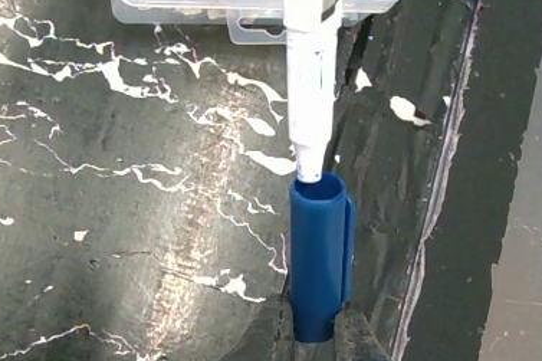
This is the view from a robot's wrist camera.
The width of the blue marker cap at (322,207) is 1.3 cm.
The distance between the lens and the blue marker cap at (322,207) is 11.9 cm.
